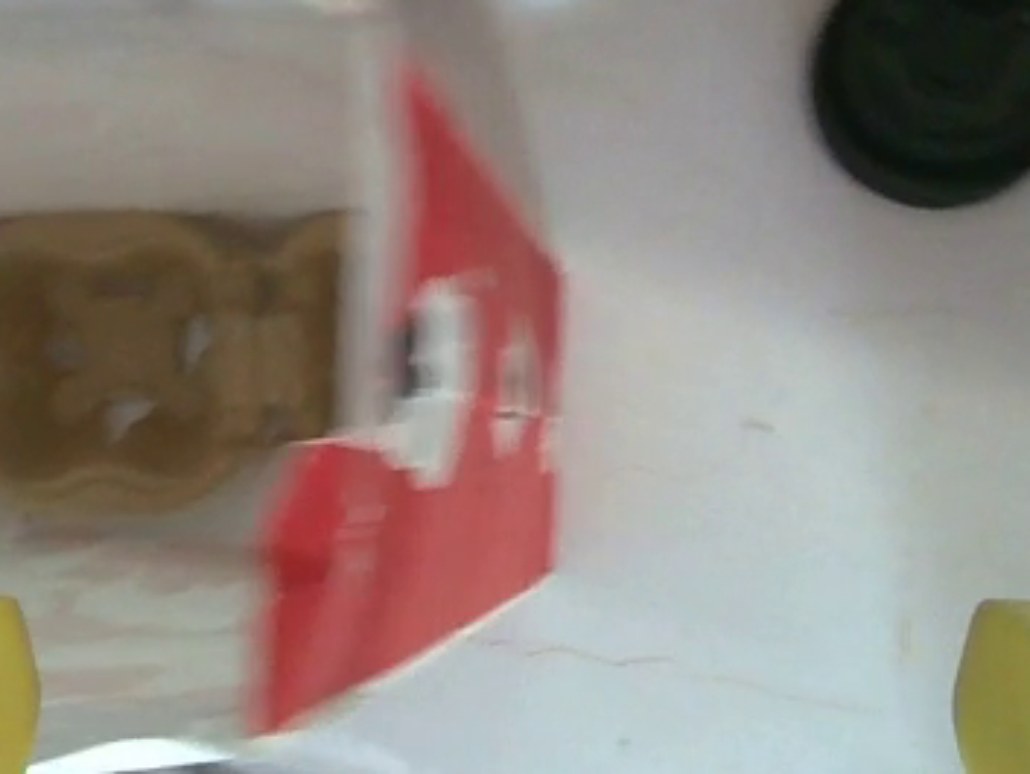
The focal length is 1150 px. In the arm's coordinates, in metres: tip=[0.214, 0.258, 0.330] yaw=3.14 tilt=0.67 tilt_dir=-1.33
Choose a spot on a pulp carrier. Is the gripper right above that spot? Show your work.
Pulp carrier: pixel (138, 351)
Spot straight below the gripper: (661, 507)
Gap right in the picture ≈ -0.186 m
Gap up in the picture ≈ 0.053 m
Picture right, in the arm's axes = (cos(yaw), sin(yaw)) = (cos(3.14), sin(3.14)) = (-1.000, 0.002)
Picture up, in the arm's axes = (-sin(yaw), cos(yaw)) = (-0.002, -1.000)
Move = gap right × picture right + gap up × picture up = -0.186 × (-1.000, 0.002) + 0.053 × (-0.002, -1.000) = (0.186, -0.053) m
Goal = tip + move = (0.214, 0.258) + (0.186, -0.053) = (0.400, 0.205) m
Distance to move = √(0.186² + (-0.053)²) = 0.193 m
Lined up (within 0.02 m)? 0.193 ≥ 0.02, so no
